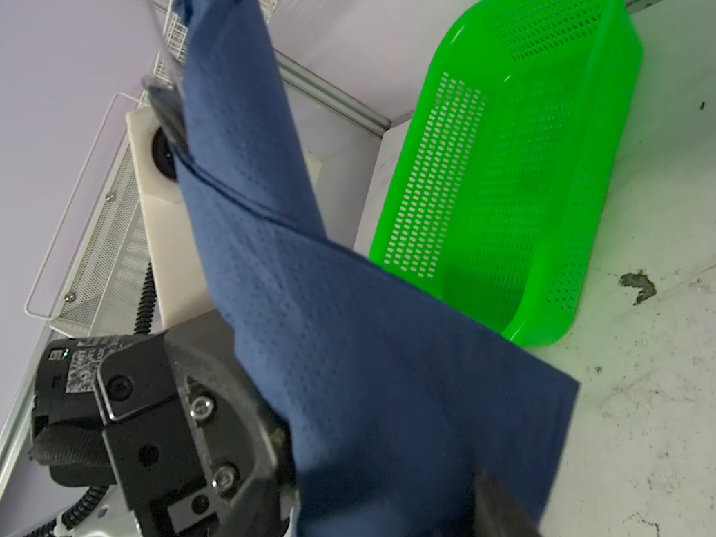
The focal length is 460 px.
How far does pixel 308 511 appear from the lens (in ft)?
0.307

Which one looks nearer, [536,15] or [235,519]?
[235,519]

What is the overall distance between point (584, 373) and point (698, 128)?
21.3cm

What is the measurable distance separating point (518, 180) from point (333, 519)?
1.612 feet

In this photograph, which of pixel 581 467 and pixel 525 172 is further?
pixel 525 172

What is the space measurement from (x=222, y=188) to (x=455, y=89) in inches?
21.92

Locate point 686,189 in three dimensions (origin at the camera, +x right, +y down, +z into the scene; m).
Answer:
(0.267, -0.061, 0.366)

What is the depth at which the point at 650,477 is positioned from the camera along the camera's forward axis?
0.337 metres

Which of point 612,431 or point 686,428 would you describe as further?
point 612,431

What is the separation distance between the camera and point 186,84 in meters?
0.091

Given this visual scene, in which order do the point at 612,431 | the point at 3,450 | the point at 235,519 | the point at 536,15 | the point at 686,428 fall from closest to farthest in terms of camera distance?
the point at 235,519
the point at 686,428
the point at 612,431
the point at 536,15
the point at 3,450

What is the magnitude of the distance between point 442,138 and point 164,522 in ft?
1.682

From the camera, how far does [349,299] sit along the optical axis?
0.088 metres

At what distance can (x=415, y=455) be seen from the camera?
9.1cm

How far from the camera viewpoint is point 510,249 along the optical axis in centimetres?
50.5

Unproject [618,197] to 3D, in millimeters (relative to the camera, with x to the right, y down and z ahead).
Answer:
(240, -62, 417)

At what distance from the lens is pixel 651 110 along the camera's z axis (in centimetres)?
41.1

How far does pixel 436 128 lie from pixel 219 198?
0.531 meters

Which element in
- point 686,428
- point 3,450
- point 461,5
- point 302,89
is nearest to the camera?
point 686,428

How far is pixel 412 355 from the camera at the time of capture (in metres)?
0.091

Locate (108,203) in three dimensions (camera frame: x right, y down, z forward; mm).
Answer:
(-359, -90, 674)

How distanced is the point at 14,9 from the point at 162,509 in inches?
29.42

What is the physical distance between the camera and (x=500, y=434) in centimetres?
9.5
